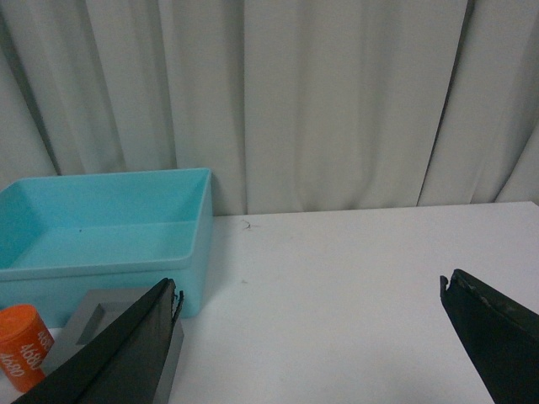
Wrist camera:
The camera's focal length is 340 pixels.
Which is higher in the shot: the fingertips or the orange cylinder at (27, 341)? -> The fingertips are higher in the shot.
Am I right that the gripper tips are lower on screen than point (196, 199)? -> Yes.
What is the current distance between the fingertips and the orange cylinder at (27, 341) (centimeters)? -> That's about 33.4 centimeters.
